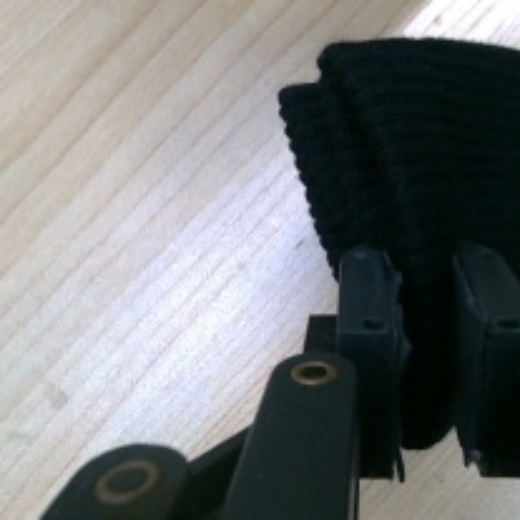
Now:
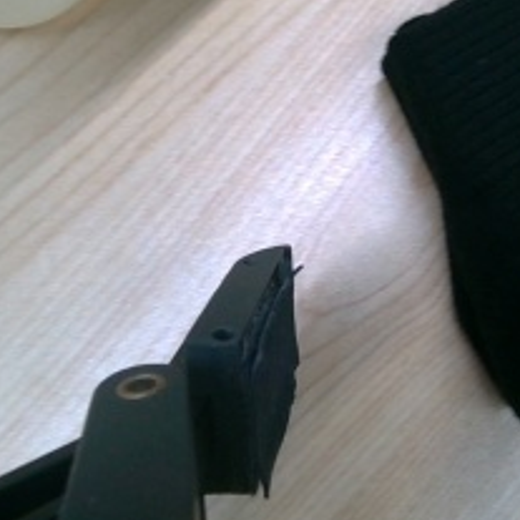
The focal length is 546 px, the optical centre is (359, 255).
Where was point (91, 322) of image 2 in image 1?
hidden
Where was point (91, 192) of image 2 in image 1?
hidden
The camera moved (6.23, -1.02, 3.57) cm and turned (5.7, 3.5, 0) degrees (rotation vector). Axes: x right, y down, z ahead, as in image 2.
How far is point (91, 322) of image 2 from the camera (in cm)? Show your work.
In image 1: hidden, so can't triangulate
Depth ≈ 12.9 cm
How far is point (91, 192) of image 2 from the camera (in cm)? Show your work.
In image 1: hidden, so can't triangulate
Depth ≈ 13.4 cm
